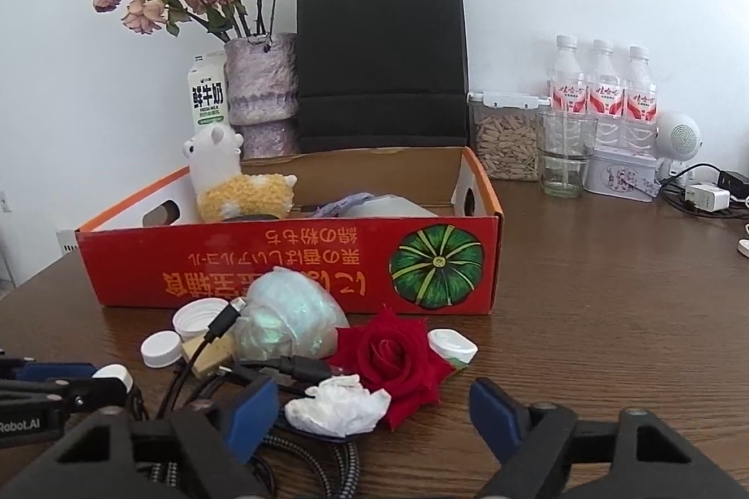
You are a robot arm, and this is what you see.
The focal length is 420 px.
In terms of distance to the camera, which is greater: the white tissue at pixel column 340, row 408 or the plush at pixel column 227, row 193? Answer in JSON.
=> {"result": "plush"}
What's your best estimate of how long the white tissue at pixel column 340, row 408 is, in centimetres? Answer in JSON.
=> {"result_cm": 4.4}
